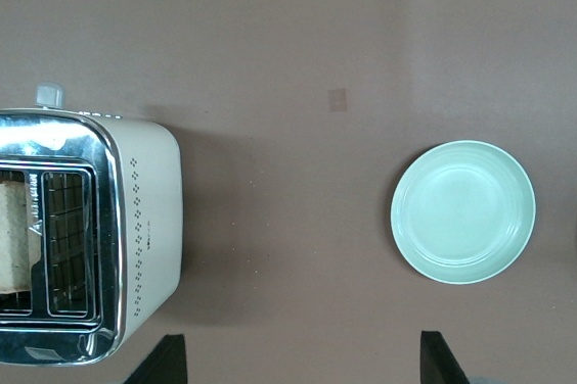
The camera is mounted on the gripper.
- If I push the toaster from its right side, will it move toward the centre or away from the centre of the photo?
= away from the centre
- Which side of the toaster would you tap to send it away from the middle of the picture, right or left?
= right
